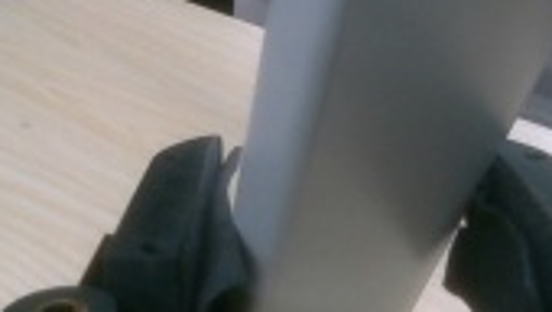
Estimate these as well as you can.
If you measured straight from the point at [53, 277] to the point at [323, 21] with a ruler, what would you get? Tell me briefly. -> Best guess: 11.5 inches.
Tell me if the point at [323, 21] is beyond 4 inches from the camera. -> no
What's the range from the camera to the point at [53, 251]? Answer in a sentence. -> I'd say 13.4 inches.
Say whether the point at [277, 271] sits closer to the lens than the point at [34, 216] does. -> yes
Give the depth of the point at [410, 69] relative to the camera. Answer in a sentence. -> The point at [410, 69] sits about 2.7 inches away.
